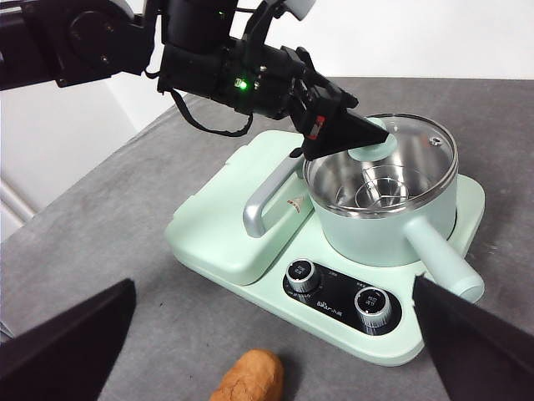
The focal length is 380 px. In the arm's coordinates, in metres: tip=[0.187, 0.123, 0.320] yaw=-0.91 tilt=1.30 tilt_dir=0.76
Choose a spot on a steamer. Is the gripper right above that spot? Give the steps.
Steamer: at (388, 220)
Where the gripper would land: below the picture
Offset right in the picture ~ 0.057 m
Offset up in the picture ~ 0.187 m
Picture right, in the arm's axes = (cos(yaw), sin(yaw)) = (cos(-0.91), sin(-0.91)) = (0.614, -0.790)
Picture up, in the arm's axes = (-sin(yaw), cos(yaw)) = (0.790, 0.614)
Move = offset right * picture right + offset up * picture up = 0.057 * (0.614, -0.790) + 0.187 * (0.790, 0.614) = (0.183, 0.070) m
Target = tip + move = (0.187, 0.123) + (0.183, 0.070) = (0.370, 0.193) m
Length of the move = sqrt(0.183**2 + 0.070**2) = 0.196 m
Lined up (within 0.02 m)? 0.196 >= 0.02, so no
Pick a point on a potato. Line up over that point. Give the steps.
Potato: at (251, 378)
Where the gripper would land: below the picture
Offset right in the picture ~ -0.110 m
Offset up in the picture ~ 0.106 m
Picture right, in the arm's axes = (cos(yaw), sin(yaw)) = (cos(-0.91), sin(-0.91)) = (0.614, -0.790)
Picture up, in the arm's axes = (-sin(yaw), cos(yaw)) = (0.790, 0.614)
Move = offset right * picture right + offset up * picture up = -0.110 * (0.614, -0.790) + 0.106 * (0.790, 0.614) = (0.016, 0.152) m
Target = tip + move = (0.187, 0.123) + (0.016, 0.152) = (0.203, 0.275) m
Length of the move = sqrt(0.016**2 + 0.152**2) = 0.153 m
Lined up before moving (within 0.02 m)? 0.153 >= 0.02, so no
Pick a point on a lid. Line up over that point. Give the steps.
Lid: at (392, 159)
Where the gripper would land: below the picture
Offset right in the picture ~ 0.082 m
Offset up in the picture ~ 0.262 m
Picture right, in the arm's axes = (cos(yaw), sin(yaw)) = (cos(-0.91), sin(-0.91)) = (0.614, -0.790)
Picture up, in the arm's axes = (-sin(yaw), cos(yaw)) = (0.790, 0.614)
Move = offset right * picture right + offset up * picture up = 0.082 * (0.614, -0.790) + 0.262 * (0.790, 0.614) = (0.257, 0.096) m
Target = tip + move = (0.187, 0.123) + (0.257, 0.096) = (0.444, 0.219) m
Length of the move = sqrt(0.257**2 + 0.096**2) = 0.274 m
Lined up before moving (within 0.02 m)? 0.274 >= 0.02, so no
